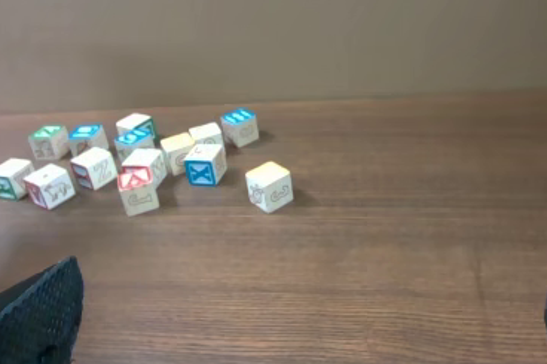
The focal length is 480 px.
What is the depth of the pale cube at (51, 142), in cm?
51.9
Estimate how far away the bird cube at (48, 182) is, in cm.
46.8
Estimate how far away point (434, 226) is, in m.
0.383
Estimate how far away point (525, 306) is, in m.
0.306
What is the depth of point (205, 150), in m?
0.465
